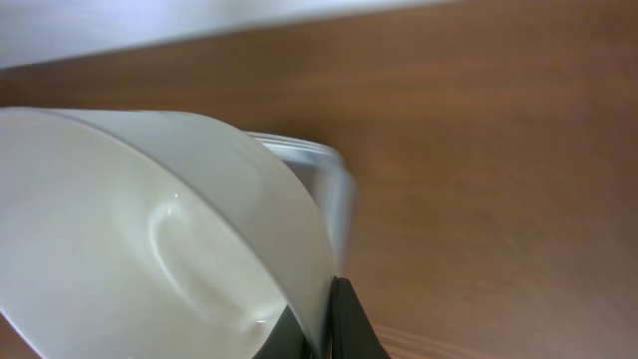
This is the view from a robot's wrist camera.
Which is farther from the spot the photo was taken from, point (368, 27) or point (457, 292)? point (368, 27)
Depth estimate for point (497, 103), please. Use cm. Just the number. 34.5
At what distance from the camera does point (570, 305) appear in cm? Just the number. 29.5
